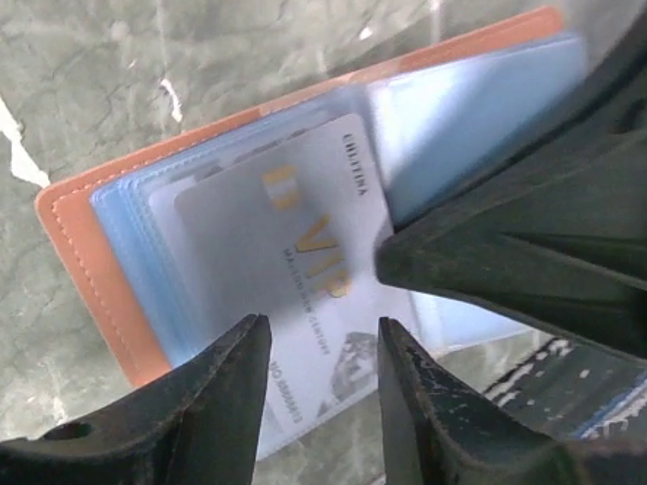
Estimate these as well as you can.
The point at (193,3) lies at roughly 139 mm from the camera.
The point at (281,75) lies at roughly 154 mm from the camera.
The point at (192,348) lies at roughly 157 mm from the camera.
